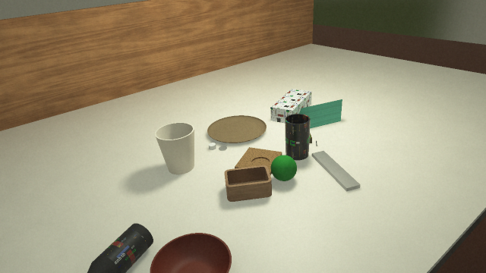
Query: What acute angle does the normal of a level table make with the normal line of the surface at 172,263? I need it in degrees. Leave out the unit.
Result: 39
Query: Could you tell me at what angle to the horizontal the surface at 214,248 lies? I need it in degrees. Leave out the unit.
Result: 52
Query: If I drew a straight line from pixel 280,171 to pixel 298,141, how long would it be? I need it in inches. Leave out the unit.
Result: 4.3
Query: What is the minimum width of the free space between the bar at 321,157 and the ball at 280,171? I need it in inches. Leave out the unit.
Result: 2.9
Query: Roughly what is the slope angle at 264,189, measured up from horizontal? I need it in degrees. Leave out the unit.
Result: 90
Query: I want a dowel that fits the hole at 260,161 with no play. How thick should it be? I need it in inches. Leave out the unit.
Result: 1.7
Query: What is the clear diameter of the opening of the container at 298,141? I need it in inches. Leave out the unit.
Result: 2.1
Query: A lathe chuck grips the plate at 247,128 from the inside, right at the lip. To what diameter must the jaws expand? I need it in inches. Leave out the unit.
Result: 6.5
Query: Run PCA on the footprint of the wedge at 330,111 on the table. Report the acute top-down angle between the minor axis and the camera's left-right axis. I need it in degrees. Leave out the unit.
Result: 72
